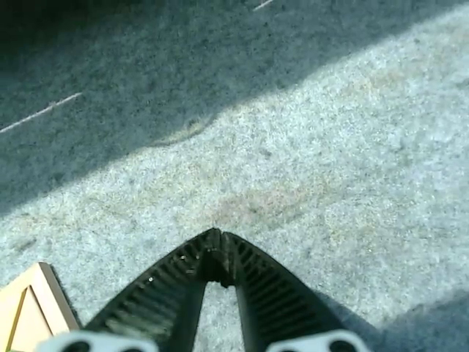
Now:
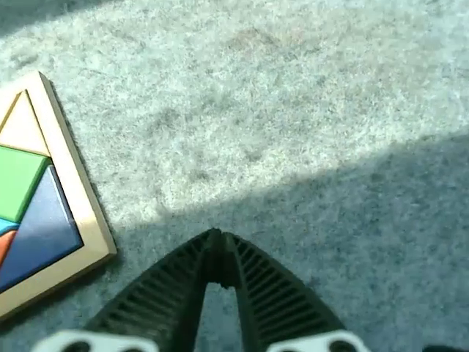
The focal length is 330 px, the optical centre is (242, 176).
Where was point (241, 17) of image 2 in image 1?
[224, 186]
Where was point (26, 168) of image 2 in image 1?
out of view
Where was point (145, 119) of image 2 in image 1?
hidden
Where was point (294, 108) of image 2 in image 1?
hidden
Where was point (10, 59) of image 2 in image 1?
[13, 246]
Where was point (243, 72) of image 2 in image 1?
hidden
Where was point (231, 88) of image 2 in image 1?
hidden
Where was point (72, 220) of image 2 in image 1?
out of view
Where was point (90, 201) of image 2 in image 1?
out of view
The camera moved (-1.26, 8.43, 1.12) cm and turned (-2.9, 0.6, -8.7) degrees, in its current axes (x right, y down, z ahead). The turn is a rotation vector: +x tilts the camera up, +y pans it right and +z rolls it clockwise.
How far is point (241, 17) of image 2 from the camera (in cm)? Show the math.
Same point in image 1: (224, 186)
Lens distortion: small
Without the rotation = (224, 186) rotated by (2.9, -0.6, 8.7) degrees = (221, 166)
Disparity in y = 166 - 17 = 149 px
Pixels from centre = 166 - 176 = -10 px
Depth = (focal length × move down - pixels from centre × move ahead) / disparity = (330 × 8.43 - (-10) × 1.12) / 149 = (2781.9 - (-11.2)) / 149 = 2793.1 / 149 = 18.7 cm
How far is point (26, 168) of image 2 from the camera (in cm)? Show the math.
Same point in image 1: out of view, so can't triangulate
Depth by eye ≈ 16.7 cm
